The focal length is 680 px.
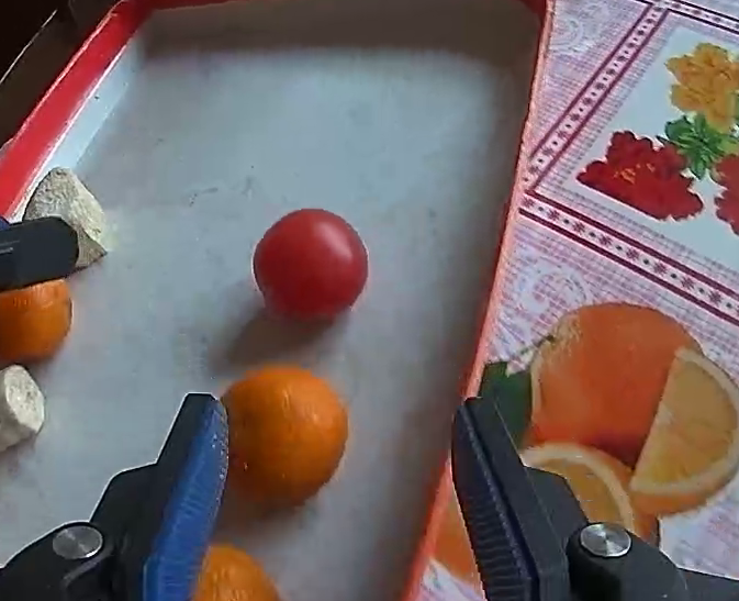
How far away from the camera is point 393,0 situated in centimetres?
26.3

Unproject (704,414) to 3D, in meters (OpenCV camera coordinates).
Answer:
(0.088, 0.032, 0.162)

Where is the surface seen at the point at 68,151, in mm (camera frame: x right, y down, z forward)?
(-135, -66, 277)

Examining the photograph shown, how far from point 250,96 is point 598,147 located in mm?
142

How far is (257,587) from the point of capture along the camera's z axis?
14.7 cm

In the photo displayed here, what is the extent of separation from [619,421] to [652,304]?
0.037 metres

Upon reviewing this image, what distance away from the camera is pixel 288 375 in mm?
166

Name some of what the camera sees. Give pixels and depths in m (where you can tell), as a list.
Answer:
- red-rimmed white tray [517,95]
- red tomato [309,264]: 0.186 m

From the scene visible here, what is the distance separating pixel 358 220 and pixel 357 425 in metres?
0.071

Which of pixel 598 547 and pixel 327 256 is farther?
pixel 327 256

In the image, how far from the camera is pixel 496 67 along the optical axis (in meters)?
0.241

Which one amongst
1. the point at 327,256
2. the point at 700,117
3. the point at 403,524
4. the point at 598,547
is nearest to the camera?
the point at 598,547

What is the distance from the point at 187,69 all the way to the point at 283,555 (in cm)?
22.2

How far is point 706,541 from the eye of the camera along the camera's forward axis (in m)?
0.145

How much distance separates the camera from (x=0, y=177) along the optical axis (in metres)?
0.248

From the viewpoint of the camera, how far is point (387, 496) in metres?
0.171

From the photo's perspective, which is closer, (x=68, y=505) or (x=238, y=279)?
(x=68, y=505)

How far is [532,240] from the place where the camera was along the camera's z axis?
0.203m
